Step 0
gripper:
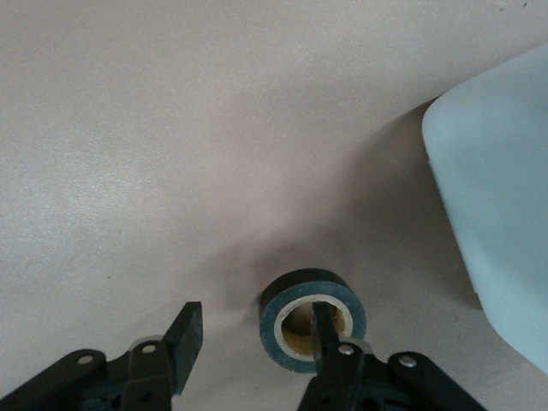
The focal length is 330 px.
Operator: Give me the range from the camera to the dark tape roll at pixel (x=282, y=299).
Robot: 0.161 metres
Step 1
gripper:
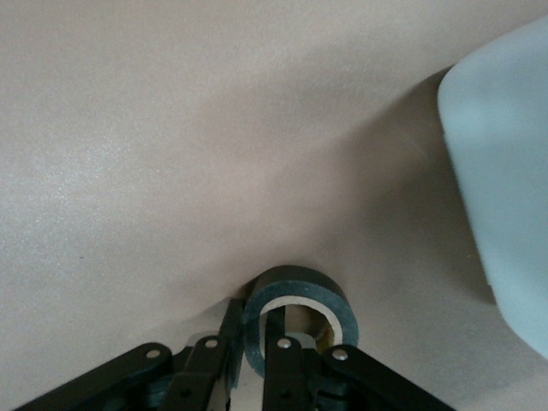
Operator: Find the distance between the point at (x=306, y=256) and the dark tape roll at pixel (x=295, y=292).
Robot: 0.022 metres
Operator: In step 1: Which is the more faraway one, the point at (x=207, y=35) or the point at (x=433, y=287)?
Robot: the point at (x=433, y=287)
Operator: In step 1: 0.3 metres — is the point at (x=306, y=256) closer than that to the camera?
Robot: yep
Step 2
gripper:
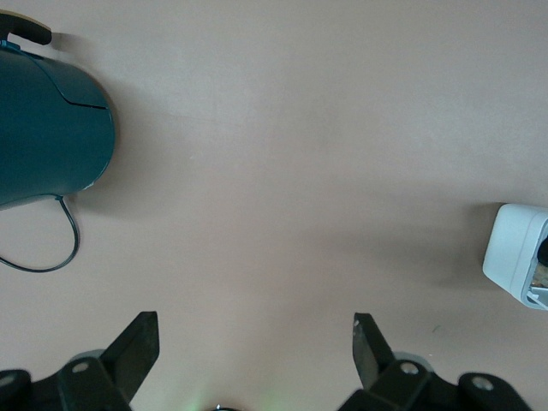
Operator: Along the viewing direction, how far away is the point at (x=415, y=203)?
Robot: 0.601 metres
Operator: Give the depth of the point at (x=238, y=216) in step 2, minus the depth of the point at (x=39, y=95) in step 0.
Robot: 0.465 metres
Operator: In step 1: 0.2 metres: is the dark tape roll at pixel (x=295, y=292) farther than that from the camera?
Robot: nope
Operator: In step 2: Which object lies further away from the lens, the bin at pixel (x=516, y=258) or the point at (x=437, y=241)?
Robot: the point at (x=437, y=241)
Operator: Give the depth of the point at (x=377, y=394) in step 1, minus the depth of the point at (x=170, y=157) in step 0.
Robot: -0.071 metres
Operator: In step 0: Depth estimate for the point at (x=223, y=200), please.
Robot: 0.168 metres
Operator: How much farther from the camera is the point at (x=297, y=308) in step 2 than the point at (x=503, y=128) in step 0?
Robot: 0.544 metres
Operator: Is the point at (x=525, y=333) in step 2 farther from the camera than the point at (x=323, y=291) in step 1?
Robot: yep
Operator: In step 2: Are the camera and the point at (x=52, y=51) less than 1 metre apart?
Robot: yep
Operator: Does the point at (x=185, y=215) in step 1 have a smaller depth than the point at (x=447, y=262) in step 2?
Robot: yep
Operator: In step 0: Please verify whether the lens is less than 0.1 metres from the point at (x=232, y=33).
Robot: nope
